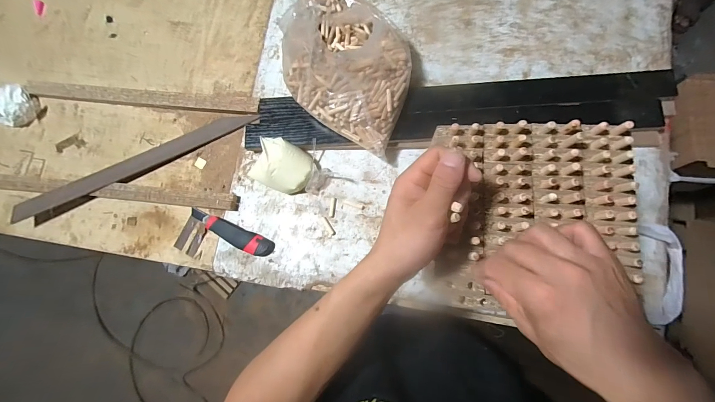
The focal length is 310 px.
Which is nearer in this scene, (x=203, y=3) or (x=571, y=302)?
(x=571, y=302)

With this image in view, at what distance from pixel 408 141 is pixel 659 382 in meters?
0.477

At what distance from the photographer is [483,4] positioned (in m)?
0.632

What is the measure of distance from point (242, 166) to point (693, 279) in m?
1.696

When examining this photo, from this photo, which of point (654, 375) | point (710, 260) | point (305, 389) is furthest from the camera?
point (710, 260)

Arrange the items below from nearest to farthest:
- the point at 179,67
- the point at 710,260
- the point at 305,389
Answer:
1. the point at 305,389
2. the point at 179,67
3. the point at 710,260

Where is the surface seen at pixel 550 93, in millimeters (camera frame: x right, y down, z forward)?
(347, -192, 561)

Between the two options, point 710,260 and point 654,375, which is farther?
point 710,260

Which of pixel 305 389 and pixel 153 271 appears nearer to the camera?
pixel 305 389

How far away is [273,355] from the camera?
308mm

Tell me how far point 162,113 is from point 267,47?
27.4cm

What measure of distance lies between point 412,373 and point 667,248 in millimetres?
541

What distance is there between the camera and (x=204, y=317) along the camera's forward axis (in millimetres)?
1459

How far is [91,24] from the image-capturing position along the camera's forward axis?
72.3 cm

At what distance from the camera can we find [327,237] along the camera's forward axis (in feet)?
1.998

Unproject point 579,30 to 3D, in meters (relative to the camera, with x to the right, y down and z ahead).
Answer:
(0.439, -0.337, 0.619)

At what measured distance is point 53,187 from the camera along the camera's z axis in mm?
661

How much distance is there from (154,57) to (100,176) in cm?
29.2

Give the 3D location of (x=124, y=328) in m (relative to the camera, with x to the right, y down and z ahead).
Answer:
(-1.116, 0.614, 1.501)

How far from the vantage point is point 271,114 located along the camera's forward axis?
62.8cm

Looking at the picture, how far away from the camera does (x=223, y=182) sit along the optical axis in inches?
25.63

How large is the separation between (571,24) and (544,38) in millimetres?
61

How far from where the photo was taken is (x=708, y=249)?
3.813 ft
